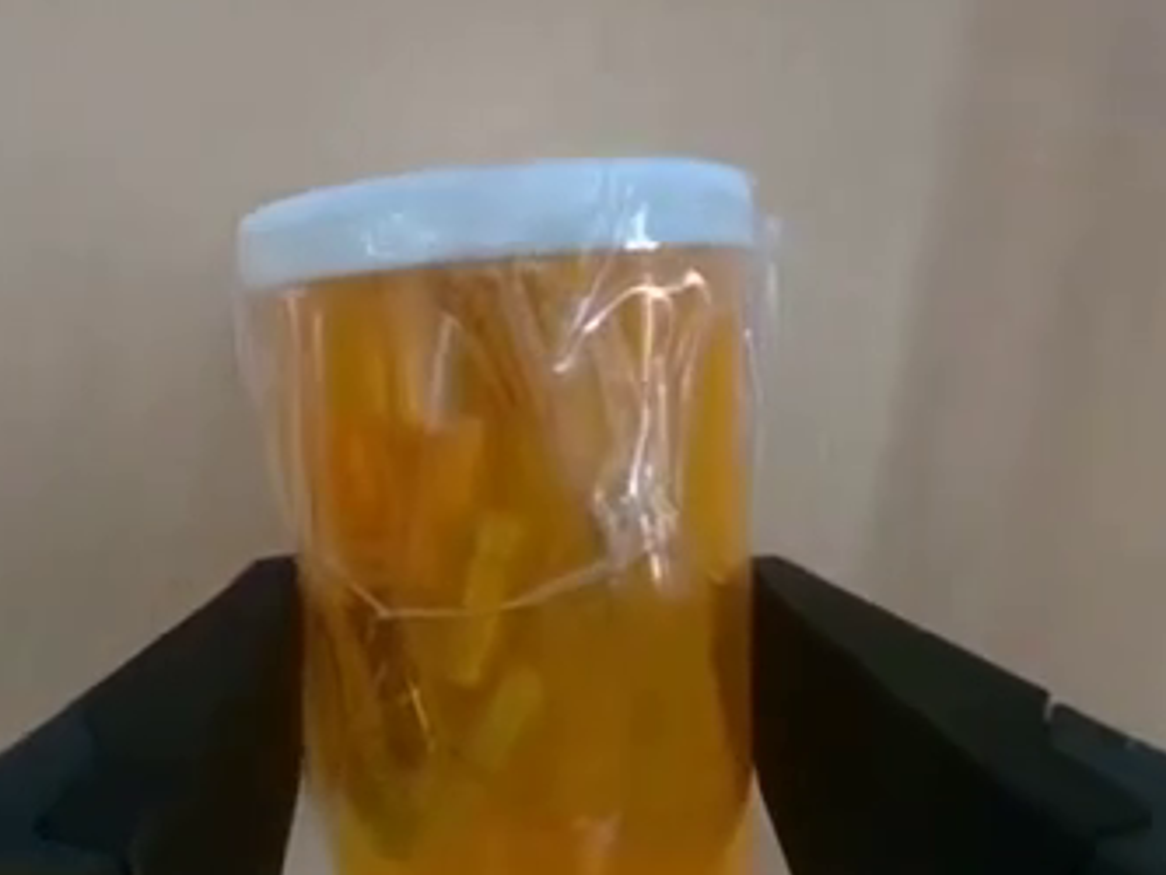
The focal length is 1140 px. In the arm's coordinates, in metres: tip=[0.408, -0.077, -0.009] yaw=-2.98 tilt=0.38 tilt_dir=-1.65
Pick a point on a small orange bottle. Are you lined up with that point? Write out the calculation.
Small orange bottle: at (502, 596)
Spot straight below the gripper: (530, 612)
Gap right in the picture ~ -0.006 m
Gap up in the picture ~ 0.005 m
Picture right, in the arm's axes = (cos(yaw), sin(yaw)) = (cos(-2.98), sin(-2.98)) = (-0.987, -0.161)
Picture up, in the arm's axes = (-sin(yaw), cos(yaw)) = (0.161, -0.987)
Move = gap right * picture right + gap up * picture up = -0.006 * (-0.987, -0.161) + 0.005 * (0.161, -0.987) = (0.007, -0.004) m
Goal = tip + move = (0.408, -0.077) + (0.007, -0.004) = (0.415, -0.081) m
Distance to move = sqrt(0.007**2 + (-0.004)**2) = 0.008 m
Lined up (within 0.02 m)? 0.008 < 0.02, so yes
